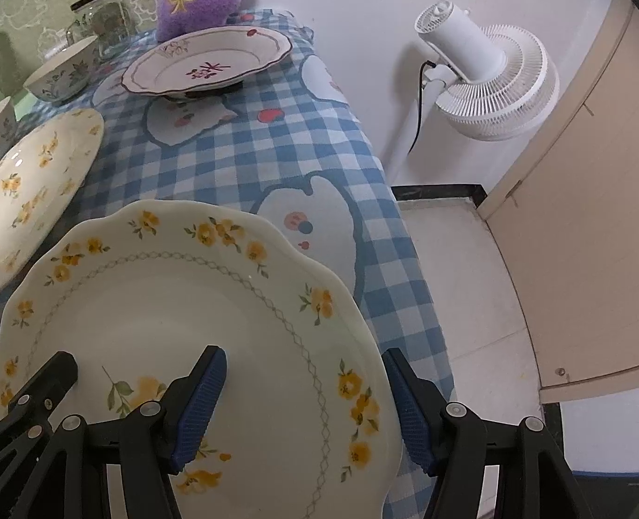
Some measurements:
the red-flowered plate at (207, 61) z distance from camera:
25.2 cm
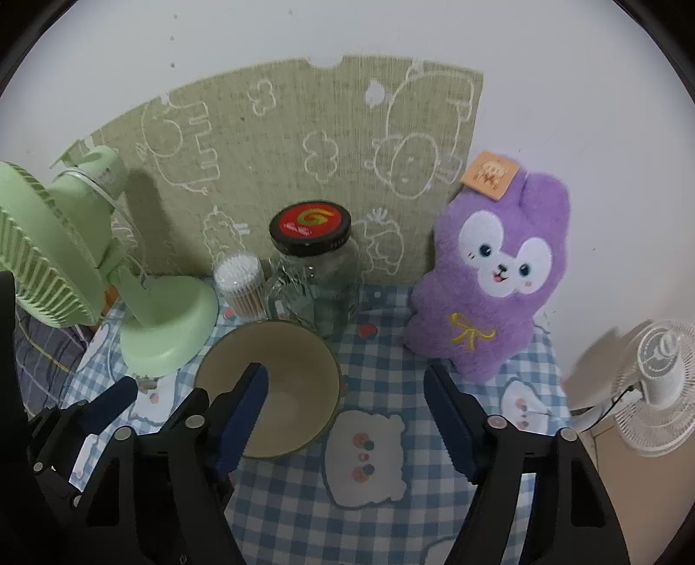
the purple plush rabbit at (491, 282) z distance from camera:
20.1 cm
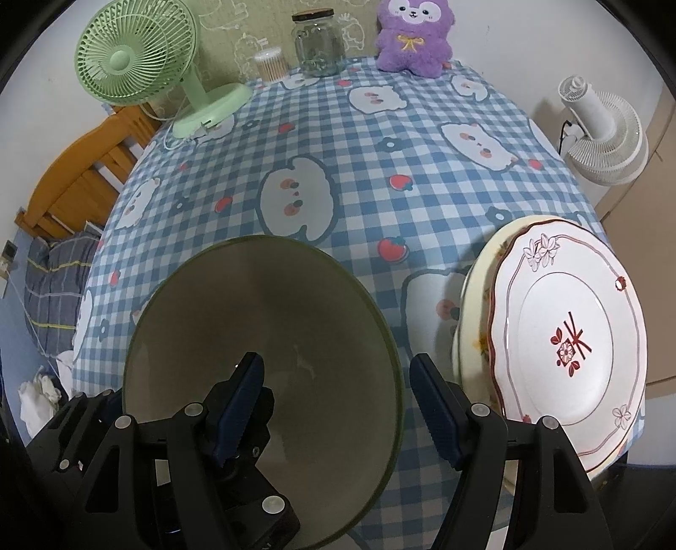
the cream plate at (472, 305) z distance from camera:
13.6 cm
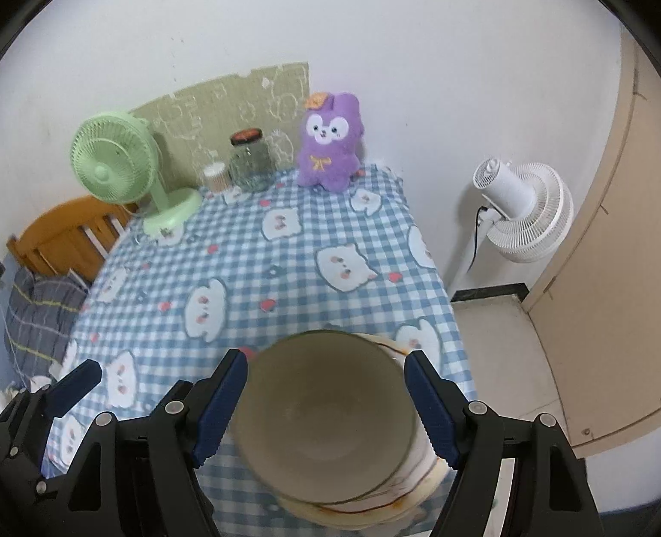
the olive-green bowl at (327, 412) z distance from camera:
17.4 cm
